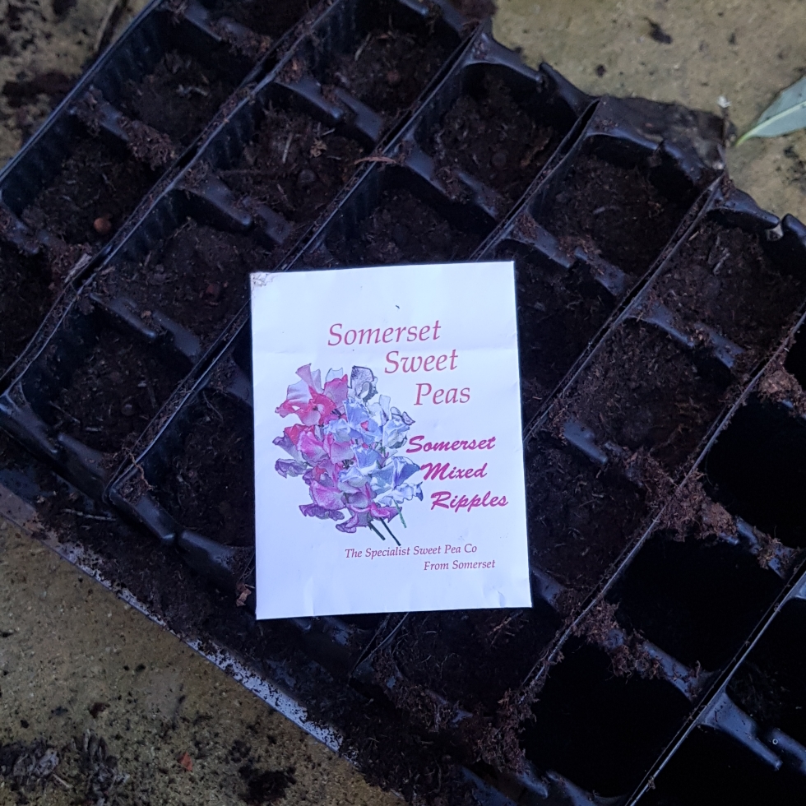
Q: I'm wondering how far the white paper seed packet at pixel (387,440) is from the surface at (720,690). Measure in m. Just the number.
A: 0.132
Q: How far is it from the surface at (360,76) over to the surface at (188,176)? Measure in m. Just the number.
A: 0.075
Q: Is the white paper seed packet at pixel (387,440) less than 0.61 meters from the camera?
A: Yes
